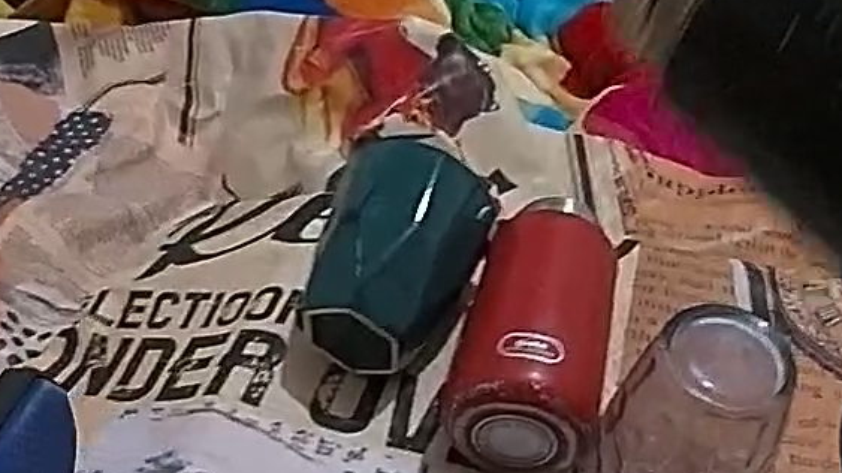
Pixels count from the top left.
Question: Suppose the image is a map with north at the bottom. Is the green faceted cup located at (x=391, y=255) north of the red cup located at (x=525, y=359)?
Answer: No

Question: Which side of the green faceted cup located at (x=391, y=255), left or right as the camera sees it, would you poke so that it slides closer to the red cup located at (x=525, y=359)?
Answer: Left

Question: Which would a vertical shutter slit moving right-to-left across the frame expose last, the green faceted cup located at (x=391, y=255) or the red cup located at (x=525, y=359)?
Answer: The green faceted cup

